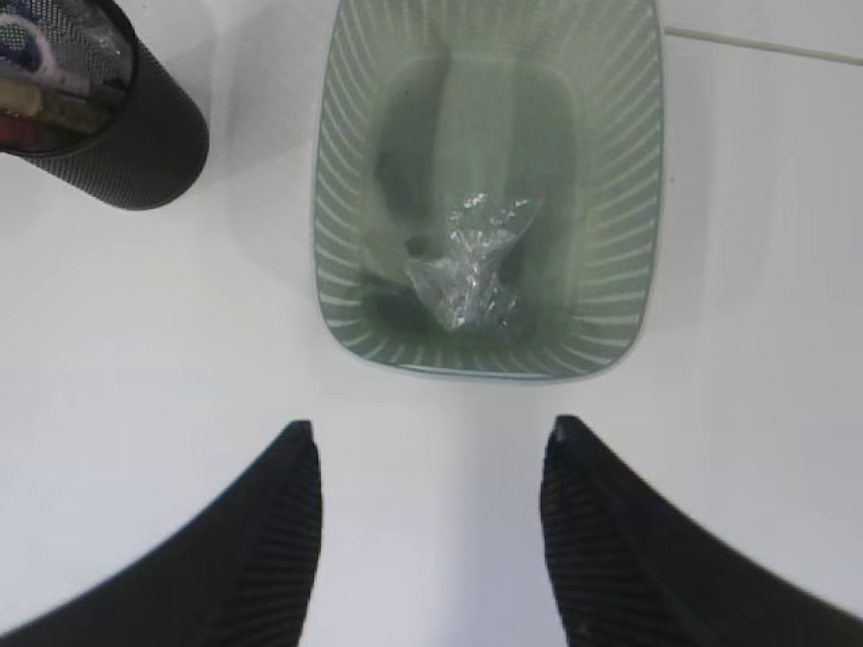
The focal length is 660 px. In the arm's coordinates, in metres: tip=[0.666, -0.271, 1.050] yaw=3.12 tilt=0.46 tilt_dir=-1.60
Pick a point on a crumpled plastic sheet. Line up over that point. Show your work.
Crumpled plastic sheet: pixel (469, 262)
Spot straight below the gripper: (420, 370)
Offset right in the image: about 0.027 m
Offset up in the image: about 0.053 m
Image right, in the arm's axes = (cos(yaw), sin(yaw)) = (cos(3.12), sin(3.12)) = (-1.000, 0.022)
Image up, in the arm's axes = (-sin(yaw), cos(yaw)) = (-0.022, -1.000)
Move = offset right * image right + offset up * image up = 0.027 * (-1.000, 0.022) + 0.053 * (-0.022, -1.000) = (-0.028, -0.052) m
Goal = tip + move = (0.666, -0.271) + (-0.028, -0.052) = (0.638, -0.323) m
Distance to move = sqrt((-0.028)^2 + (-0.052)^2) = 0.059 m
Lined up before the move (within 0.02 m)? 0.059 >= 0.02, so no
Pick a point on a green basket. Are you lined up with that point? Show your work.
Green basket: pixel (352, 216)
Spot straight below the gripper: (420, 370)
Offset right in the image: about -0.035 m
Offset up in the image: about 0.080 m
Image right, in the arm's axes = (cos(yaw), sin(yaw)) = (cos(3.12), sin(3.12)) = (-1.000, 0.022)
Image up, in the arm's axes = (-sin(yaw), cos(yaw)) = (-0.022, -1.000)
Move = offset right * image right + offset up * image up = -0.035 * (-1.000, 0.022) + 0.080 * (-0.022, -1.000) = (0.033, -0.081) m
Goal = tip + move = (0.666, -0.271) + (0.033, -0.081) = (0.699, -0.352) m
Distance to move = sqrt(0.033^2 + (-0.081)^2) = 0.087 m
Lined up (within 0.02 m)? 0.087 >= 0.02, so no
